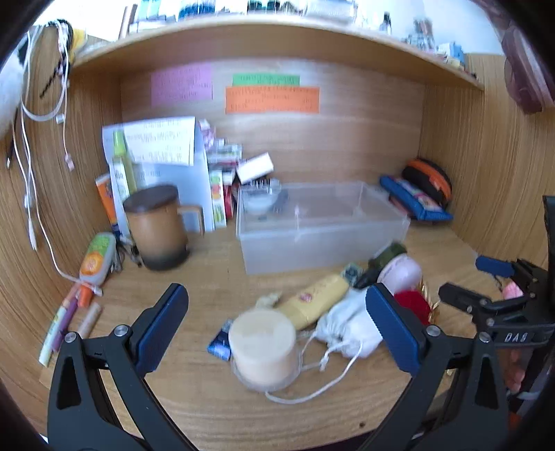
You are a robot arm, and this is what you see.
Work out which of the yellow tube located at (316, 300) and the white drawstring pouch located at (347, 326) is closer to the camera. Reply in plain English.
Comparing the yellow tube located at (316, 300) with the white drawstring pouch located at (347, 326), the nearer to the camera is the white drawstring pouch.
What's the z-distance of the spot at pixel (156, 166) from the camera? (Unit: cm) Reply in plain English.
From the lens, the spot at pixel (156, 166) is about 33.3 centimetres away.
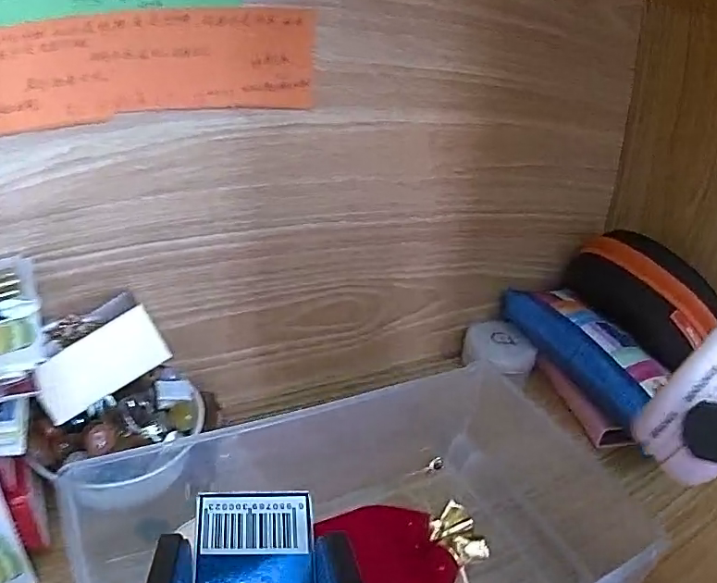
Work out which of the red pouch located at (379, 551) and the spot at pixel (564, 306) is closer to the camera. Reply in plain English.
Comparing the red pouch located at (379, 551) with the spot at pixel (564, 306), the nearer to the camera is the red pouch located at (379, 551).
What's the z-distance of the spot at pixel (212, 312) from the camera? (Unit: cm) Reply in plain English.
From the lens, the spot at pixel (212, 312) is about 36.7 centimetres away.
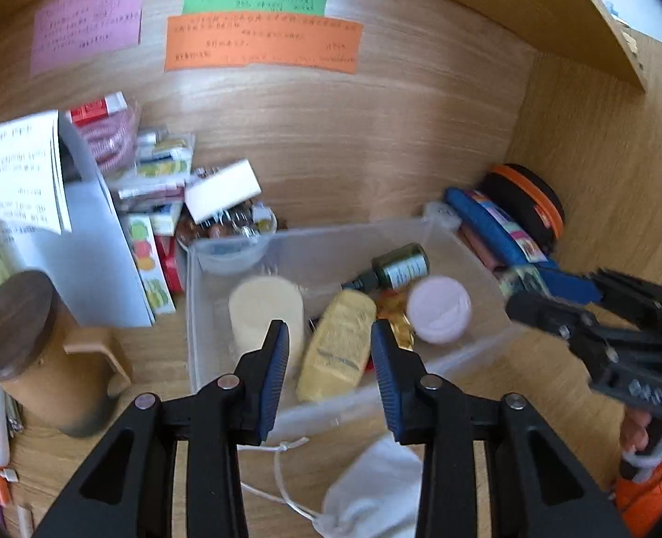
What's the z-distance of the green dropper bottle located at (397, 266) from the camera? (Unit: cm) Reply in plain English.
From the lens, the green dropper bottle located at (397, 266) is about 28.3 centimetres away.
